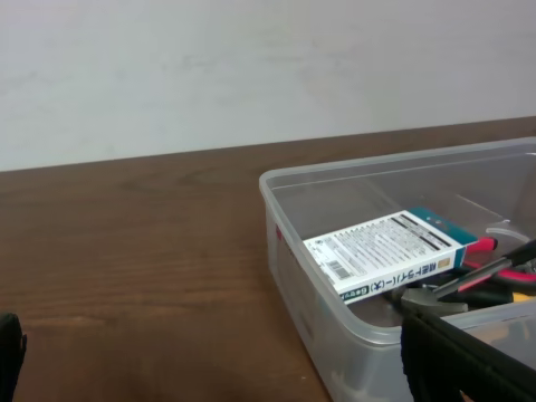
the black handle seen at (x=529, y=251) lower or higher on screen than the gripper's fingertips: higher
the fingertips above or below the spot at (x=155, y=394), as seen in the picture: above
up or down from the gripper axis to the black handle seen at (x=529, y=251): down
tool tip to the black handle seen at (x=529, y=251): 13.1 inches
